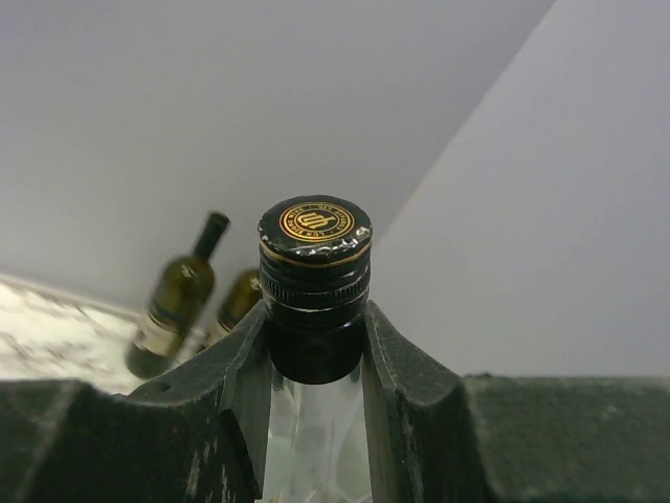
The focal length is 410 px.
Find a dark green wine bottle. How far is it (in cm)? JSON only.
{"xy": [184, 287], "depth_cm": 54.6}
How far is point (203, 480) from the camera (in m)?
0.064
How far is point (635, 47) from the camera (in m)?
0.463
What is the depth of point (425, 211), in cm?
63.5
